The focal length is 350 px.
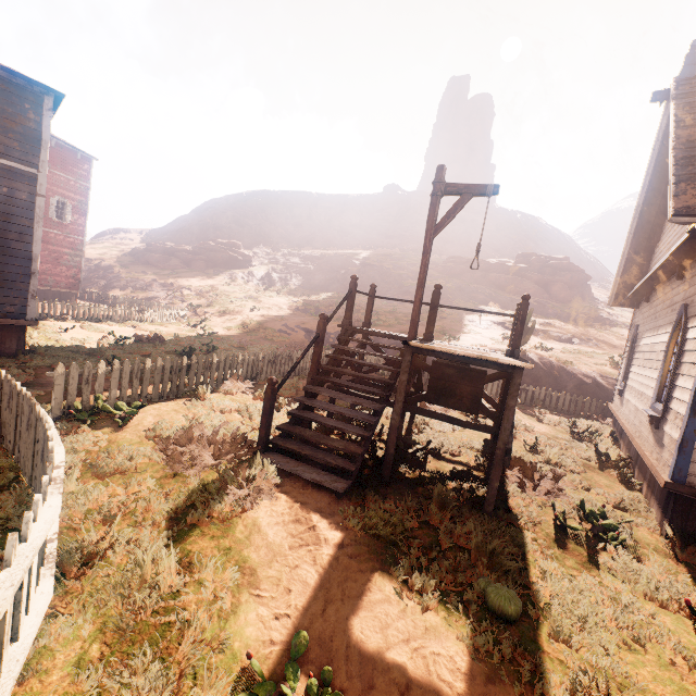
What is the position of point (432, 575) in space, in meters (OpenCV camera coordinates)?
(0.90, 2.43, 3.71)

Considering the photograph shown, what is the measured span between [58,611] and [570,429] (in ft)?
43.1

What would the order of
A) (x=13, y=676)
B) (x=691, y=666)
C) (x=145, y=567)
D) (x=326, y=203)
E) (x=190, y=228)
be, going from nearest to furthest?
1. (x=13, y=676)
2. (x=145, y=567)
3. (x=691, y=666)
4. (x=190, y=228)
5. (x=326, y=203)

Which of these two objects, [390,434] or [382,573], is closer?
[382,573]

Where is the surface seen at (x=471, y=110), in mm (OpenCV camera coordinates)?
(27776, -53473, 78312)

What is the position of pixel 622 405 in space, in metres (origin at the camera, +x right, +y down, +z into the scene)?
(9.01, 1.87, 11.41)

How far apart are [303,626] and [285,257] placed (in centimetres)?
5471

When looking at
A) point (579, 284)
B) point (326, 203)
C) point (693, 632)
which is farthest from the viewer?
point (326, 203)

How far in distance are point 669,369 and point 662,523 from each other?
3.28 metres

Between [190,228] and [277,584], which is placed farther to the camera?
[190,228]

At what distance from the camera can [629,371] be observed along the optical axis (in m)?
11.6

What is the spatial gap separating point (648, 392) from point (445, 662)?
27.8ft

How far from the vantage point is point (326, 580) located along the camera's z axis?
11.6 ft

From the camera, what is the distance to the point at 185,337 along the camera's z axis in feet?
60.8

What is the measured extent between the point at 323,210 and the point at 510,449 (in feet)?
231

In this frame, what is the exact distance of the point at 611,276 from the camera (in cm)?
7031

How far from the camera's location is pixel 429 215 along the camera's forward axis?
245 inches

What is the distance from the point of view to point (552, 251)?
68.6 m

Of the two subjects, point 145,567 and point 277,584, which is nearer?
point 145,567

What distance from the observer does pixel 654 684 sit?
3.02 meters

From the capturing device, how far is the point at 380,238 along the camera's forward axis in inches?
2562

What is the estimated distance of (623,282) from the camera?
13367 mm

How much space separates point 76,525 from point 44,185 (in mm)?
9996
